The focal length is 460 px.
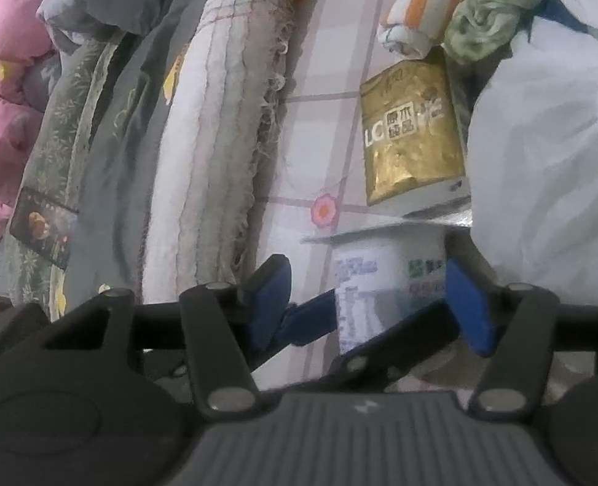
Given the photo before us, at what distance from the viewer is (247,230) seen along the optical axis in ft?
1.076

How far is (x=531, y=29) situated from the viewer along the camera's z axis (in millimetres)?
136

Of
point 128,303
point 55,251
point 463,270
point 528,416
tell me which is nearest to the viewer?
point 528,416

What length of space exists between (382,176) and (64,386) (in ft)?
0.609

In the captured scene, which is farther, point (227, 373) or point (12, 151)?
point (12, 151)

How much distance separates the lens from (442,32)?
193 millimetres

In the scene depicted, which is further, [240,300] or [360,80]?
[360,80]

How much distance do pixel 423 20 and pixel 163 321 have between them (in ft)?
0.575

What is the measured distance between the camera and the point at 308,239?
29.1cm

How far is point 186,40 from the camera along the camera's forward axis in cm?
40.5

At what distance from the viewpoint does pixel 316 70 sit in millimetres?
312

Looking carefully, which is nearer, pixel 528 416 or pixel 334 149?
pixel 528 416

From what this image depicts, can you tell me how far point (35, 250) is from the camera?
0.589 m

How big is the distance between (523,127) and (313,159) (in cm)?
18.3

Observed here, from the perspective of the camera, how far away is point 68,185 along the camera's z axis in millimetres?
582

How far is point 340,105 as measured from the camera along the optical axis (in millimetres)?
292

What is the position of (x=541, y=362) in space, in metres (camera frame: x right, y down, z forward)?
(0.038, 0.021, 0.065)

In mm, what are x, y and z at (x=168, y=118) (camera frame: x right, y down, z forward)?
(-105, -94, 344)

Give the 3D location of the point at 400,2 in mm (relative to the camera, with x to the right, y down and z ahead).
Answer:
(46, -114, 194)

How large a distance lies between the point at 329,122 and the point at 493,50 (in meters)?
0.140

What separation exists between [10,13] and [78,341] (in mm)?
1135

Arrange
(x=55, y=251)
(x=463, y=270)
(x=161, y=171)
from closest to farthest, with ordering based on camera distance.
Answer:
(x=463, y=270) < (x=161, y=171) < (x=55, y=251)

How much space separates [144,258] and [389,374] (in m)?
0.222
